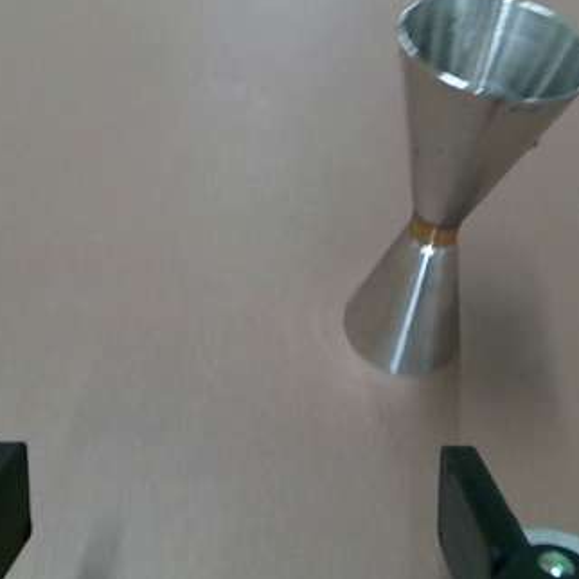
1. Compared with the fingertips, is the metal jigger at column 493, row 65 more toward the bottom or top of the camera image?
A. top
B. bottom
A. top
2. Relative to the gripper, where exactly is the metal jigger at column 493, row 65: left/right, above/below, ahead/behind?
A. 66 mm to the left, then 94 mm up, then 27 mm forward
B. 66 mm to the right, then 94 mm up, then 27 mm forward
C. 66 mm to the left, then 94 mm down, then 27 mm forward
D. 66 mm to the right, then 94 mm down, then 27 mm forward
B. 66 mm to the right, then 94 mm up, then 27 mm forward
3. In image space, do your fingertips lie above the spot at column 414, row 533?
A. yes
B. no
A. yes
